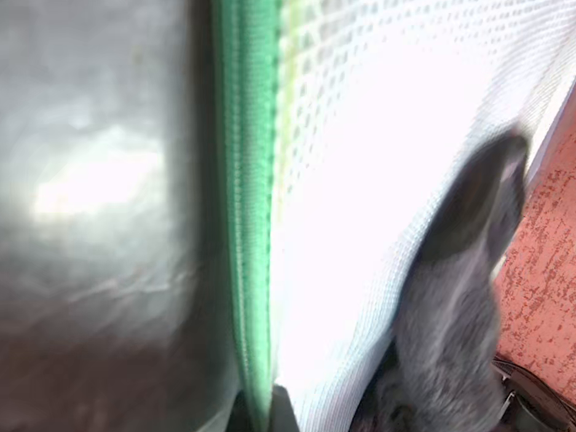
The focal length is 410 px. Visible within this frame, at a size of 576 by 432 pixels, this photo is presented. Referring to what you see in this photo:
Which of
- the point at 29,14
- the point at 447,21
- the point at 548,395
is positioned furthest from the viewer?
the point at 548,395

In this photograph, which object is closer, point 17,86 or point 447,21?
point 17,86

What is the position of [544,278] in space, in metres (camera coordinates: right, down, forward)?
(0.427, 0.094, 0.732)

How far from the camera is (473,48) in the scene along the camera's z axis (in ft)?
0.334

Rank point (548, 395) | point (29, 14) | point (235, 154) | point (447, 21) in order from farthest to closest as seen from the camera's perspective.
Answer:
1. point (548, 395)
2. point (447, 21)
3. point (235, 154)
4. point (29, 14)

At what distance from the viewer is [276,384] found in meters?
0.098

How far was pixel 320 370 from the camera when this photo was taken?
0.457 ft

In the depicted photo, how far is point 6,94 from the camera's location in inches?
1.31

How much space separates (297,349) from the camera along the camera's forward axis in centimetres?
11.2

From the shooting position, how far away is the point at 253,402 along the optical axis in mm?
86

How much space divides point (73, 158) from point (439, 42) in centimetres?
7.2

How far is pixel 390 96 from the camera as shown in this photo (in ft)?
0.253

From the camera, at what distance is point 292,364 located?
113 mm

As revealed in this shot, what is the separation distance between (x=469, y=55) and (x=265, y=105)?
73 millimetres

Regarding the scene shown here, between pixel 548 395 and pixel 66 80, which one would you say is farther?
pixel 548 395

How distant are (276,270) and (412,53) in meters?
0.045

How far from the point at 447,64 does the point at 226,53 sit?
64 mm

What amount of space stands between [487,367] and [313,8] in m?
0.203

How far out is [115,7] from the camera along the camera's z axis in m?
0.036

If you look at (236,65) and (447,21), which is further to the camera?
(447,21)

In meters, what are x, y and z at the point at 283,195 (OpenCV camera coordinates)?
(-0.001, -0.003, 0.069)

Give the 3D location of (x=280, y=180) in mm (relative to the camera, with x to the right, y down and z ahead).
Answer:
(-1, -5, 66)

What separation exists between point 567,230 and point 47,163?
0.784 metres
